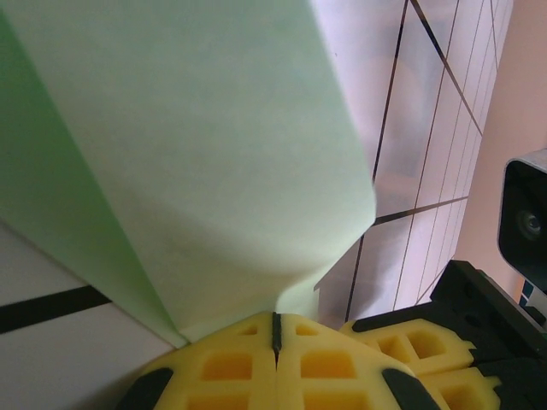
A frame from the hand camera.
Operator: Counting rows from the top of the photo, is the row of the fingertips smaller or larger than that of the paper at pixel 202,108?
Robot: larger
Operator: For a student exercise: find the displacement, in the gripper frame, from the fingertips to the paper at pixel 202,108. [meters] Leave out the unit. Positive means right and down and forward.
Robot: [-0.015, -0.061, -0.003]
